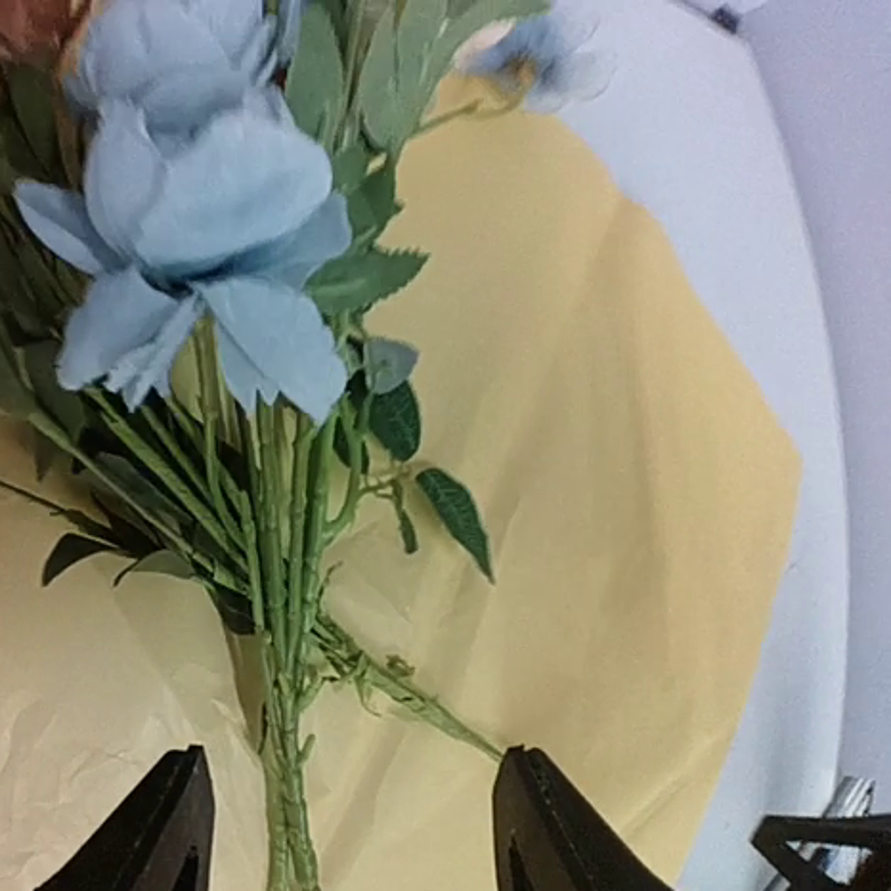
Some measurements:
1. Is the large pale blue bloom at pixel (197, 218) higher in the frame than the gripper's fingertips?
yes
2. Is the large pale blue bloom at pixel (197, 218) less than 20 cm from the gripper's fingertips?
yes
